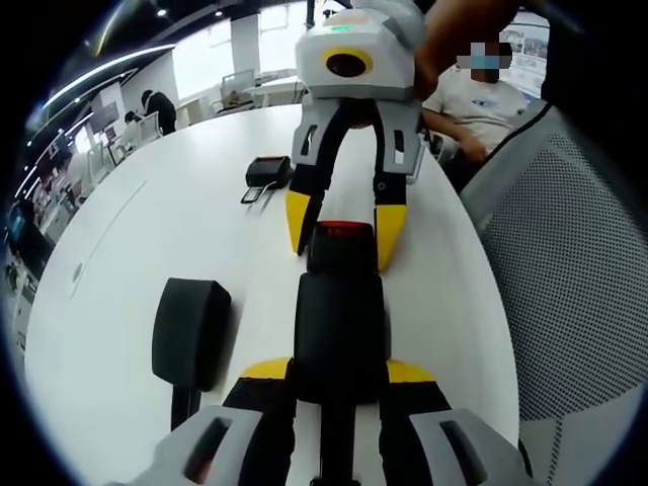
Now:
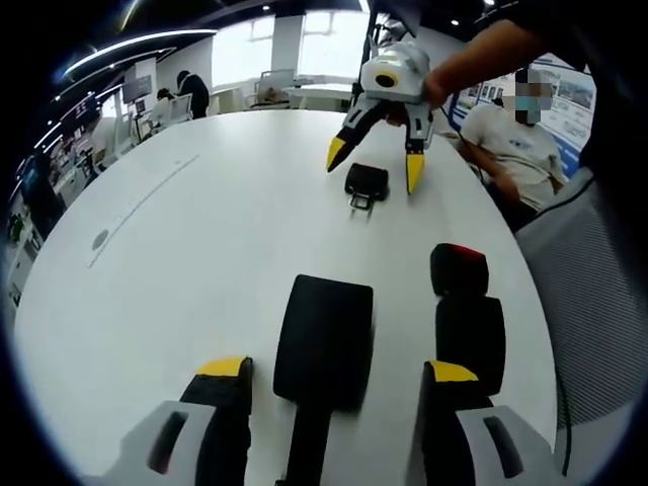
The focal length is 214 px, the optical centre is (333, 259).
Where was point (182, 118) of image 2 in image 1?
[153, 137]
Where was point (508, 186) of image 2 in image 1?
[475, 149]
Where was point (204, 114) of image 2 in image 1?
[173, 129]
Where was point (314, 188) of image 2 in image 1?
[223, 191]
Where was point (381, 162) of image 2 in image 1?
hidden
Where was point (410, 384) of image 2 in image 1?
hidden
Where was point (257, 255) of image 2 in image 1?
[166, 264]
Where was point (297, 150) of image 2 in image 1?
[223, 155]
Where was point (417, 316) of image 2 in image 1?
[285, 305]
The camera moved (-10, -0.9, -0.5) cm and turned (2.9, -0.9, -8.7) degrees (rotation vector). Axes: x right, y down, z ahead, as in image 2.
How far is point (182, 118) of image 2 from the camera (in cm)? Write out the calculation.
Same point in image 1: (153, 137)
Lens distortion: too large to triangulate
Estimated depth: about 192.5 cm
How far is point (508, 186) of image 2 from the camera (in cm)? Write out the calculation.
Same point in image 1: (475, 149)
Lens distortion: too large to triangulate
Estimated depth: about 57.6 cm
